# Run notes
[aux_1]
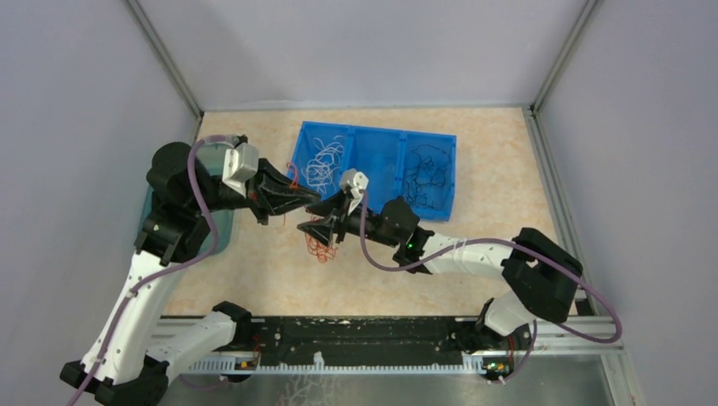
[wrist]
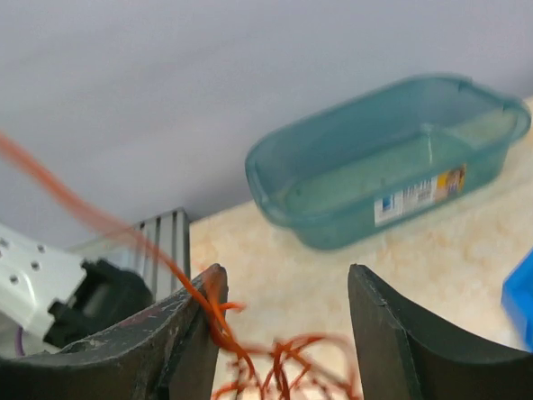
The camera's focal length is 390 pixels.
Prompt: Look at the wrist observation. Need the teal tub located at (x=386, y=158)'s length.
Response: 36.8 cm

